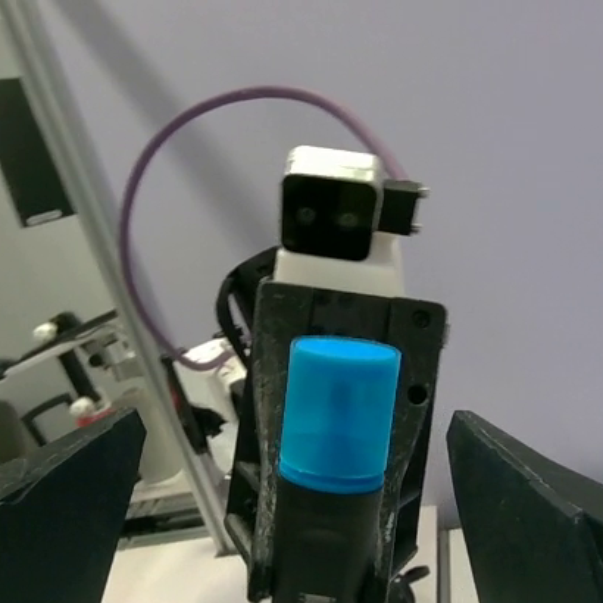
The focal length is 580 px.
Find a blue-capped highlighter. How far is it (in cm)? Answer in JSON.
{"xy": [341, 378], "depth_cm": 13.1}
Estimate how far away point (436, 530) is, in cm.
73.1
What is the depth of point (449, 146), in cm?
63.4
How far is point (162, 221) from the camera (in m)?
0.743
